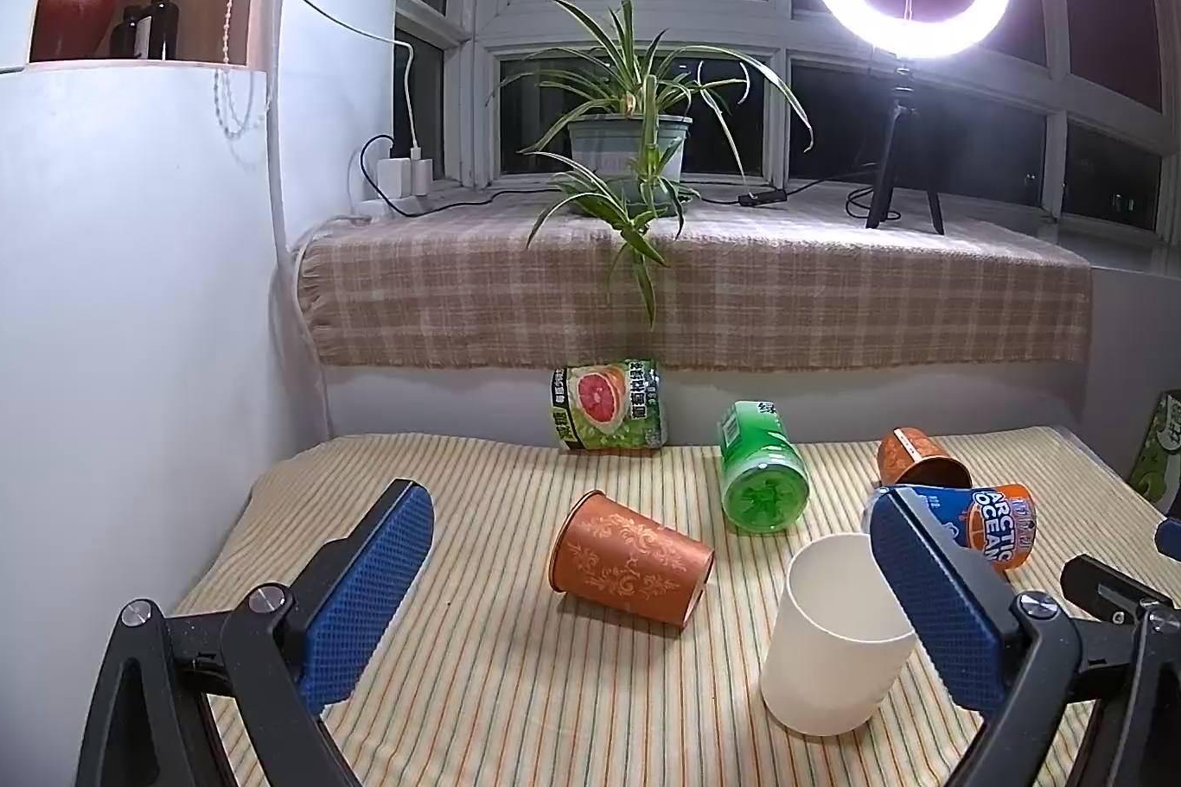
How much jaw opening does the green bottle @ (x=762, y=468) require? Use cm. Somewhere near 5.9 cm.
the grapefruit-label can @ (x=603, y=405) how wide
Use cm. Just about 9.5 cm.
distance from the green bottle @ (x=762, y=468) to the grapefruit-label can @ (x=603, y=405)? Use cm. The distance is about 15.8 cm.
